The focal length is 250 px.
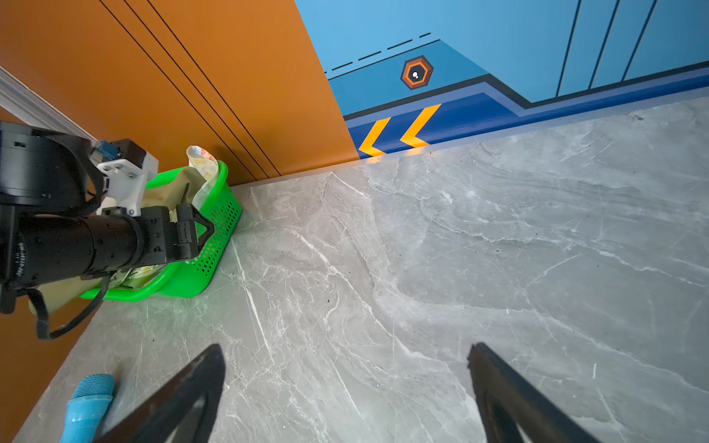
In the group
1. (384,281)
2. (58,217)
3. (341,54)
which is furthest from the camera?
(341,54)

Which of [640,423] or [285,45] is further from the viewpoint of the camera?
[285,45]

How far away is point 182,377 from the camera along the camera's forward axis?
0.250ft

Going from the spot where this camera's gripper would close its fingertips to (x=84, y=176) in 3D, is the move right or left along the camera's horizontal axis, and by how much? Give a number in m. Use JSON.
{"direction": "left", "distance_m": 0.231}

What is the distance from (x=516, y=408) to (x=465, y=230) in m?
0.28

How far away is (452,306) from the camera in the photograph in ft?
0.92

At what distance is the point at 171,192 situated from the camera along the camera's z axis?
44.6 cm

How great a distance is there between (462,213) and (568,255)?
11.7 cm

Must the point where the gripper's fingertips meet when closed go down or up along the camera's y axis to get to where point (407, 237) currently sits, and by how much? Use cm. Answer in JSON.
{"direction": "up", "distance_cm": 2.3}

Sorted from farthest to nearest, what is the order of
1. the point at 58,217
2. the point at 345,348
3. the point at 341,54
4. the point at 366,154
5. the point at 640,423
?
the point at 366,154
the point at 341,54
the point at 345,348
the point at 58,217
the point at 640,423

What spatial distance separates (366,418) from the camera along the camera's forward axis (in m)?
0.25

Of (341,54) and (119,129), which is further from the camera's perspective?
(119,129)

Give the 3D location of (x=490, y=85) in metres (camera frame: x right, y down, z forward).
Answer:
(0.214, -0.183, 0.370)

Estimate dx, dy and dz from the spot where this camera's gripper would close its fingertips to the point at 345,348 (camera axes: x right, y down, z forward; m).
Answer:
(-0.002, 0.097, 0.203)

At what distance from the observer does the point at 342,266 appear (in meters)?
0.36

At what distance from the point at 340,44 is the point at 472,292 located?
0.35 meters

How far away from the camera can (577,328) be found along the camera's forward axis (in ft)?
0.75

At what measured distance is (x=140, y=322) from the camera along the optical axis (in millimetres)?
462

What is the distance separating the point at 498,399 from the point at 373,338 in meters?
0.23

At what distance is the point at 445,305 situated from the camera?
0.28m

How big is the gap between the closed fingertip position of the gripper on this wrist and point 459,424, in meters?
0.21

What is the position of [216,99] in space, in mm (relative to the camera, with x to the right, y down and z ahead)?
(-240, -202, 459)

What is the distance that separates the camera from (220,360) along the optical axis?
0.10 meters

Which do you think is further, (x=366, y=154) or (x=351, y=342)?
(x=366, y=154)

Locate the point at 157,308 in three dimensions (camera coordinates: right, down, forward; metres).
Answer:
(-0.358, 0.162, 0.469)

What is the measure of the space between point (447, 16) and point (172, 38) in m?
0.41

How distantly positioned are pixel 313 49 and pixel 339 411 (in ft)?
1.45
